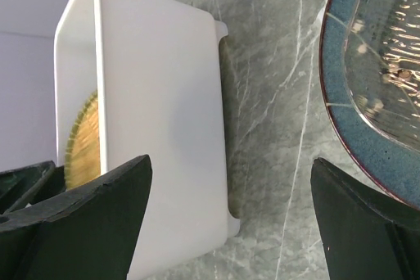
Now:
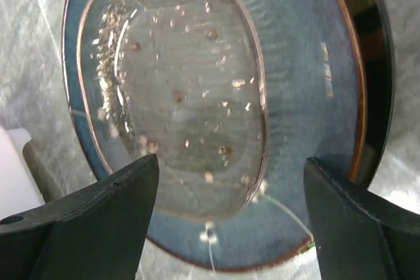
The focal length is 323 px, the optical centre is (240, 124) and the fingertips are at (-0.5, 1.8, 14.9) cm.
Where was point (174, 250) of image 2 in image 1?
[385, 182]
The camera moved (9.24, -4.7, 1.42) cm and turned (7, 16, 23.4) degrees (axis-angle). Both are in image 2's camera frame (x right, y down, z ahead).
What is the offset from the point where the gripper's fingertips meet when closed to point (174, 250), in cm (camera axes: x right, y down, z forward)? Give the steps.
Match in image 1: (385, 182)
Lens distortion: small
Without the rotation = (385, 182) rotated by (-7, -16, -23.4) degrees = (308, 175)
Disparity in x = 308 - 174 = 134 px
Pixels from centre = 308 - 240 = 68 px
Depth = (focal length · move right - pixels from centre · move ahead) / disparity = (323 · 9.24 - 68 · 1.42) / 134 = (2984.52 - 96.56) / 134 = 2887.96 / 134 = 21.6 cm
Right of the camera = (x - centre x) · depth / focal length = (174 - 240) · 21.6 / 323 = -4.4 cm
Down from the camera = (y - centre y) · depth / focal length = (250 - 124) · 21.6 / 323 = 8.4 cm
From the fingertips = (right, down, depth) - fingertips = (-4.4, 8.4, 21.6) - (-0.5, 1.8, 14.9) = (-3.9, 6.6, 6.7) cm
Would the fingertips close on that exact spot? no
